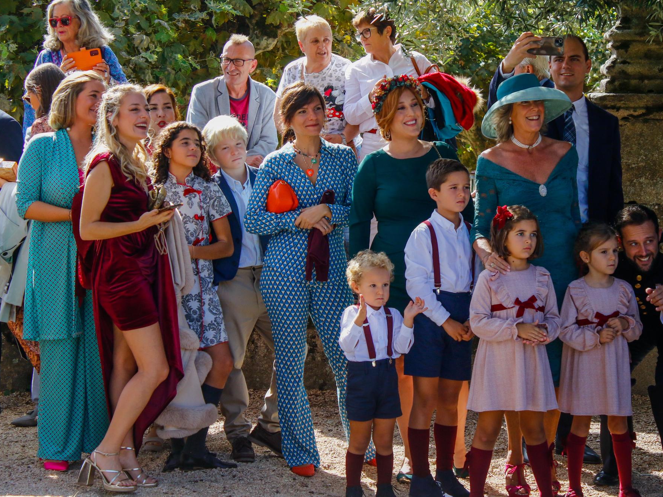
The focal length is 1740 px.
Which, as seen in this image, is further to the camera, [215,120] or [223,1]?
[223,1]

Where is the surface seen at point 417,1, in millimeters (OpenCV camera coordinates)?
(500, -1439, 10122)

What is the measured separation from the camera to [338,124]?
1177 cm

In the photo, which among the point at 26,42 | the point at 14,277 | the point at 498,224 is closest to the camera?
the point at 498,224

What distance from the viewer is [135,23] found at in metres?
15.2

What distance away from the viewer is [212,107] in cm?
1183

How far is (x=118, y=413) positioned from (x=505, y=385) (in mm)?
1883

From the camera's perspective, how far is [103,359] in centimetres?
864

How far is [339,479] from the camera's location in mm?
9087

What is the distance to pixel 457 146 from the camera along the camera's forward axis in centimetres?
1711

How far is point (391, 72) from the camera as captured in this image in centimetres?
1140

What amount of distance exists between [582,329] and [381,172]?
1.35 meters

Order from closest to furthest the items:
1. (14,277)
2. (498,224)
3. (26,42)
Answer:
(498,224) → (14,277) → (26,42)

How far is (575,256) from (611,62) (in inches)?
134

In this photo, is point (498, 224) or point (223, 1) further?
point (223, 1)

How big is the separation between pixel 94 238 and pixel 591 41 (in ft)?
24.2

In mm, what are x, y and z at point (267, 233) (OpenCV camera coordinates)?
(-336, -78, 9091)

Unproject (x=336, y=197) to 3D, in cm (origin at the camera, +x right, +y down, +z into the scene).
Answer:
(3, -27, 936)

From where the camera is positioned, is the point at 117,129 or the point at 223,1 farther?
the point at 223,1

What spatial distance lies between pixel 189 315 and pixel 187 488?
3.62 feet

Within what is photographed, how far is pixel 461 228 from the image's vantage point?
857cm

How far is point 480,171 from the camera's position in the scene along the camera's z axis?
8.66 metres

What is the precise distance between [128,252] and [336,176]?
55.7 inches
